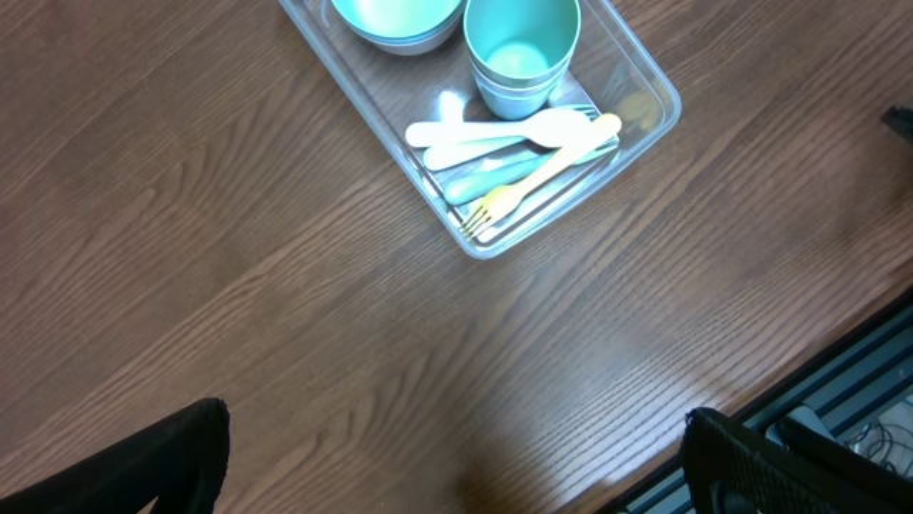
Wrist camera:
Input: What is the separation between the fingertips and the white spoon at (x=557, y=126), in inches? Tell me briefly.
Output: My estimate: 13.6 in.
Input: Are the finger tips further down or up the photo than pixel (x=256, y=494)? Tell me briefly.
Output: In the photo, the finger tips appear further up.
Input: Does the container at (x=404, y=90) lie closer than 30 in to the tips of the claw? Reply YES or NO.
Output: YES.
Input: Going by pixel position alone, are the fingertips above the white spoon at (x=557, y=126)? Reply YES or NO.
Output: NO.
